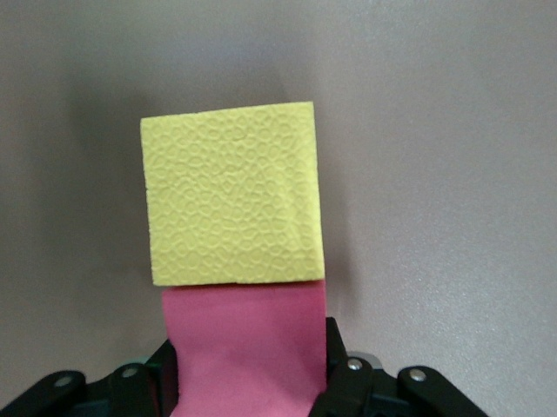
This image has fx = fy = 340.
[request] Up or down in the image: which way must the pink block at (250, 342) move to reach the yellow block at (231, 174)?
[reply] up
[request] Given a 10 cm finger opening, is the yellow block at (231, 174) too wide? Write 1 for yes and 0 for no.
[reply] 0
